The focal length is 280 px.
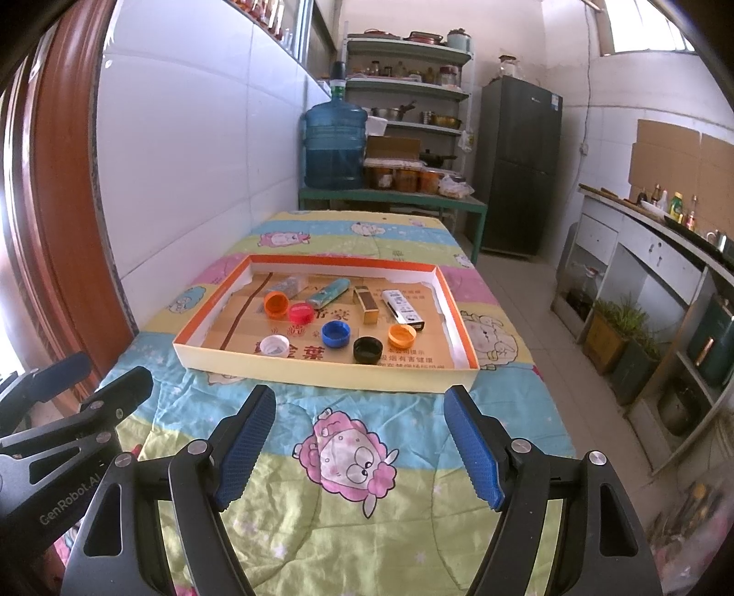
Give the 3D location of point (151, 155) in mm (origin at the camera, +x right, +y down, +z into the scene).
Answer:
(-290, -218, 262)

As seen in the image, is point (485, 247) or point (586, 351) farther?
point (485, 247)

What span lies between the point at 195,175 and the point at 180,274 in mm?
176

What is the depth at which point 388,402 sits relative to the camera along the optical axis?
0.239m

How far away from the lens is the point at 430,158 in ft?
6.467

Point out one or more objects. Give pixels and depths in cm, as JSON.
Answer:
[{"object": "shallow tray", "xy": [320, 366], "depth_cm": 23.6}, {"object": "quilt", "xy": [367, 504], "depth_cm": 16.3}]

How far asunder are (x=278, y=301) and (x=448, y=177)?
1077 mm

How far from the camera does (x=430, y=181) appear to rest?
1115mm

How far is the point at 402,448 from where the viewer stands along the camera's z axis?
203 millimetres

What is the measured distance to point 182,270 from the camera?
0.394 metres

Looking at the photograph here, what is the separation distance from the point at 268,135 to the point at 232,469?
847 millimetres

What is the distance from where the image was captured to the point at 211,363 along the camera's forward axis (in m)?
0.244

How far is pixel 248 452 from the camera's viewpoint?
79 mm

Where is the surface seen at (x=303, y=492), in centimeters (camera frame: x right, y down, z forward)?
(-4.1, 12.6, 16.8)

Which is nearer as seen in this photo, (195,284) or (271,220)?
(195,284)

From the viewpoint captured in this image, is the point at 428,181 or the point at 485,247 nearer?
the point at 428,181

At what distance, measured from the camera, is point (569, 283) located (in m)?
1.276

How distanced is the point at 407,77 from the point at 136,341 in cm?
248.4
